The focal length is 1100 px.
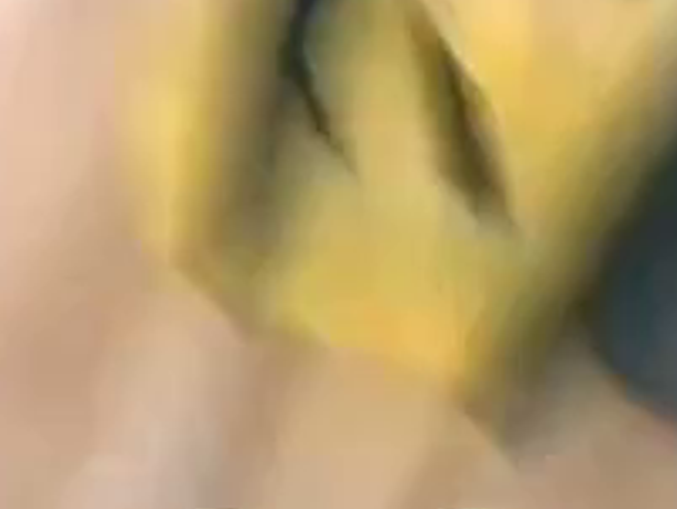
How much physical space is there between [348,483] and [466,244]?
0.220ft

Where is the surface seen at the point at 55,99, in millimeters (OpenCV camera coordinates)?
(-90, -49, 347)

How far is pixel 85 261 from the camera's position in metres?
0.306

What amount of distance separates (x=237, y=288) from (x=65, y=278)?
48 millimetres

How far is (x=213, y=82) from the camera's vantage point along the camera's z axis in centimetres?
29.8

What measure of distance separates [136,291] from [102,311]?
12 millimetres

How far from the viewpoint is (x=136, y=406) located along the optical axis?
277 mm

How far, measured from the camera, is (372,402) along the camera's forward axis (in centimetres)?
29.6

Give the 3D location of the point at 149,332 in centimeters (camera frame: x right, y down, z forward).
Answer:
(-5.2, 2.1, 29.4)

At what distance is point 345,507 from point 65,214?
119 millimetres

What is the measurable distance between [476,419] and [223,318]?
7.4cm

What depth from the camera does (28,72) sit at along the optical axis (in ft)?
1.158

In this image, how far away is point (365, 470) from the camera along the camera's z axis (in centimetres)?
28.1

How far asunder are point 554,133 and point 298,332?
0.135 meters

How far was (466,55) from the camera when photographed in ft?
1.349

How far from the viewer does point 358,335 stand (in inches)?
11.79

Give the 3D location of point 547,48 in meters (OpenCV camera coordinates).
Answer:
(0.075, -0.074, 0.419)

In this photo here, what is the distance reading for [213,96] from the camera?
29.5 centimetres
